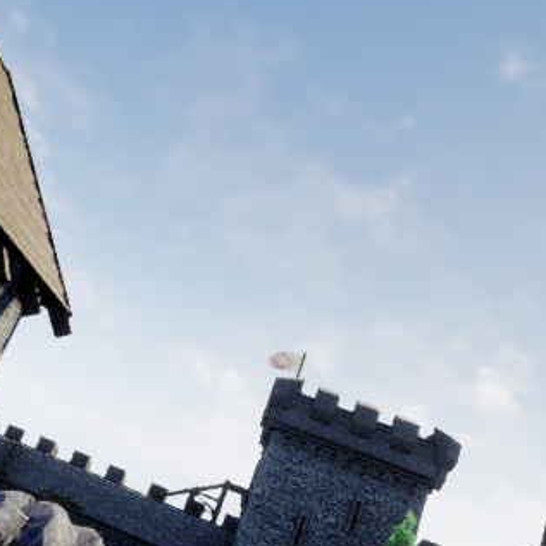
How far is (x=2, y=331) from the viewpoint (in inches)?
330

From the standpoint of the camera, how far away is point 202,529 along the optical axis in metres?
34.4

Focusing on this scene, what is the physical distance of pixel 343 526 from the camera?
3248 cm

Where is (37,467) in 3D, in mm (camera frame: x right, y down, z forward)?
(-16324, 13538, 34956)

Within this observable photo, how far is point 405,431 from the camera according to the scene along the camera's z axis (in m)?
34.2

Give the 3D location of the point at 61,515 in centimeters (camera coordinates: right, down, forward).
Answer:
(-458, 528, 1088)

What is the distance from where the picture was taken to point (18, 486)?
3430 centimetres

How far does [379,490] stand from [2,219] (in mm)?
31562

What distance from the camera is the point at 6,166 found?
803 cm

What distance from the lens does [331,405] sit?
34494 millimetres

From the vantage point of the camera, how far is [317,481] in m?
33.4

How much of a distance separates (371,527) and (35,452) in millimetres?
22724

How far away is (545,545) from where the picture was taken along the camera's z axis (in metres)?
28.8

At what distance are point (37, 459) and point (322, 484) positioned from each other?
63.8 feet

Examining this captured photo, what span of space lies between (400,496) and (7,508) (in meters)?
28.7

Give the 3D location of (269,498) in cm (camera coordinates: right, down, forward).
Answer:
(-28, 1399, 3274)
